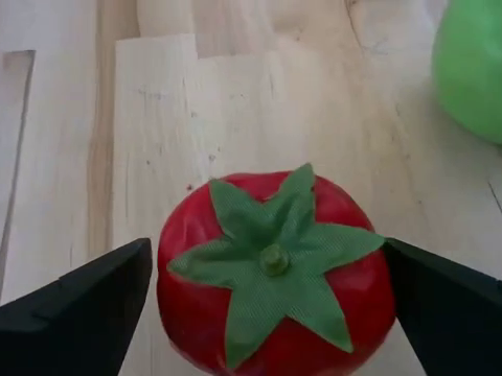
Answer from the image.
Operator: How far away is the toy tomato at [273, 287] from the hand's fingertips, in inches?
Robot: 1.4 in
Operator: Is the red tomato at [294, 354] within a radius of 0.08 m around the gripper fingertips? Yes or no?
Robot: Yes
